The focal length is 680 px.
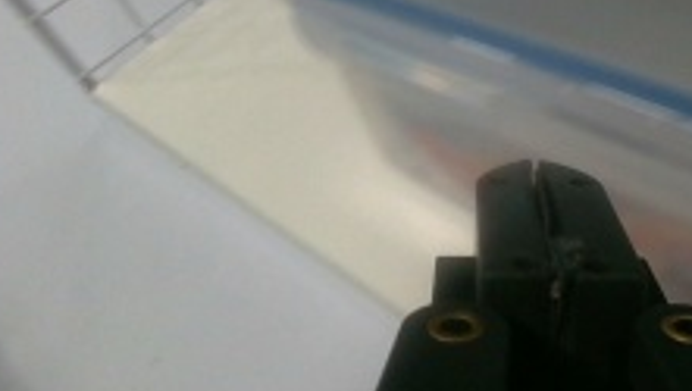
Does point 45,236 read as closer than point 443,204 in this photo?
No

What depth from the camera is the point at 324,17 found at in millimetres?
146

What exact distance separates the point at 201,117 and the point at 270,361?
9.3 centimetres

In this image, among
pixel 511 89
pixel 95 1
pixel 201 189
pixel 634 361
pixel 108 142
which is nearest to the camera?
pixel 634 361

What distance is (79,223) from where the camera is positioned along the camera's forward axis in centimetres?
24.6

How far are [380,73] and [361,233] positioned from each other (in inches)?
2.13

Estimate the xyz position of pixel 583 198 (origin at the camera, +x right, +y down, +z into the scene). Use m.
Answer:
(0.034, 0.000, 0.093)

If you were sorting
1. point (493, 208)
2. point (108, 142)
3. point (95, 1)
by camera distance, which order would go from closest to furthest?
point (493, 208) → point (108, 142) → point (95, 1)

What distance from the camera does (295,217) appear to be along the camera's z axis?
199 millimetres

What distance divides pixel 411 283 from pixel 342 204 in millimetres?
35

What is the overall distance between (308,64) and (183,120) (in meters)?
0.046

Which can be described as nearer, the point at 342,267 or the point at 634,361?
the point at 634,361

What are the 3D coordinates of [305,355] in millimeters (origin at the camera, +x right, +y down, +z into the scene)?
(-10, 42, 184)

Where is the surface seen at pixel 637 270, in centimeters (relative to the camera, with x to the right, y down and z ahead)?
(3.4, 0.9, 7.5)

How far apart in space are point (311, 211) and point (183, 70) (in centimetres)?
9.4

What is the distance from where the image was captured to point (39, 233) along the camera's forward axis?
0.819 ft

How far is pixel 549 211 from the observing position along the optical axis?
92mm

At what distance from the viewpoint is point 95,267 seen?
23.1cm

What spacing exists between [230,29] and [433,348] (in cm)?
21.8

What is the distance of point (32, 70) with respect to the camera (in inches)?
12.60

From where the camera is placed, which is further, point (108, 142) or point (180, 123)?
point (108, 142)

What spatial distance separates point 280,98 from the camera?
233mm

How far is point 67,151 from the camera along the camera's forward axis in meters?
0.275
